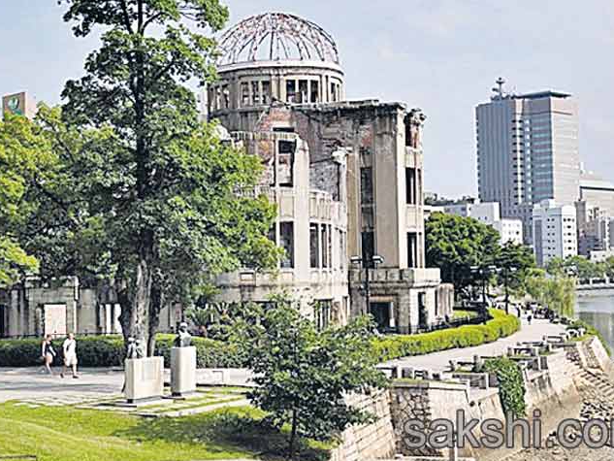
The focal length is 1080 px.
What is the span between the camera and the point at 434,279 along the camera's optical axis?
2831 inches

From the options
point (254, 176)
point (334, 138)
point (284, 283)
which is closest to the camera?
point (254, 176)

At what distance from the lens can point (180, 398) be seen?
32.7m

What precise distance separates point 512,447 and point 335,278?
1964 centimetres

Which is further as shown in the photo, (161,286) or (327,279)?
(327,279)

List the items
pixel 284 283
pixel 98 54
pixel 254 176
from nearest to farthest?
1. pixel 98 54
2. pixel 254 176
3. pixel 284 283

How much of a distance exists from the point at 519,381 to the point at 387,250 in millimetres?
22889

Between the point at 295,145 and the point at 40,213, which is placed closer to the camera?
the point at 40,213

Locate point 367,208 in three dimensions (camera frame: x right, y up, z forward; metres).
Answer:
(3.96, 1.47, 71.21)

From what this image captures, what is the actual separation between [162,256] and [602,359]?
40.5 m

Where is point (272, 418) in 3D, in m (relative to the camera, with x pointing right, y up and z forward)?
(-0.92, -4.94, 28.22)

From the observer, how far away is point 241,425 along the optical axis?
94.1 ft

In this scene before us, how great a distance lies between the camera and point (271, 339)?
28.7 meters

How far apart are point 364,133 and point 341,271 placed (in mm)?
11186

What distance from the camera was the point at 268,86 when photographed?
71.7 meters

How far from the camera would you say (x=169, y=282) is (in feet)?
132

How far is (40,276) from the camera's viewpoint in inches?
1854

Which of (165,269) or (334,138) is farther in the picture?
(334,138)

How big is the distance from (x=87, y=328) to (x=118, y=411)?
30.3 meters

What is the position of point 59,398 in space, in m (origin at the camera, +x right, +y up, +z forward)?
(-7.77, -5.27, 33.54)

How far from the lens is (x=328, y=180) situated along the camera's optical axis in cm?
6654

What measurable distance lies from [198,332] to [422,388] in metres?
16.3

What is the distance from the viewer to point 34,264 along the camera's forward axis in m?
41.5
